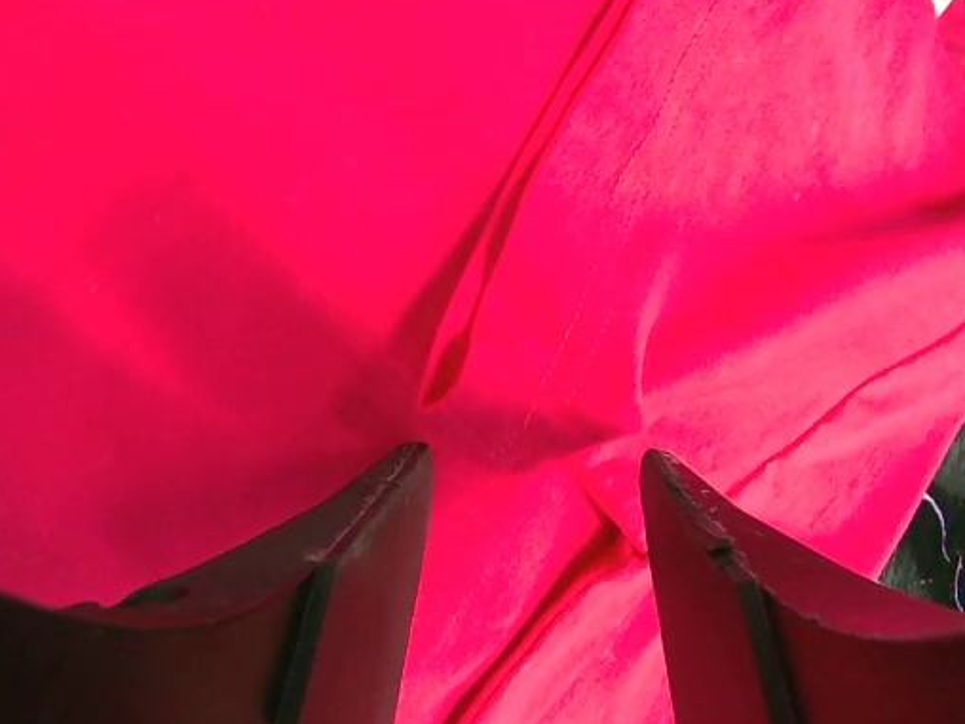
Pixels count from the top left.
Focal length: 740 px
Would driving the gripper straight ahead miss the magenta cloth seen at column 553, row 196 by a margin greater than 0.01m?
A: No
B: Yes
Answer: B
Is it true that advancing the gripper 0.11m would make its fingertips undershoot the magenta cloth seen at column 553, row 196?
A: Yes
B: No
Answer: B
